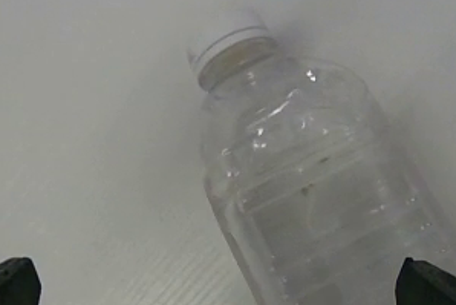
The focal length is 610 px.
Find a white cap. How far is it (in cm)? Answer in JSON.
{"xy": [234, 26], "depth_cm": 26.5}
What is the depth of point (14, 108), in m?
0.333
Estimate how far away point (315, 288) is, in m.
0.217
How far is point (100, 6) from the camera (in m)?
0.335
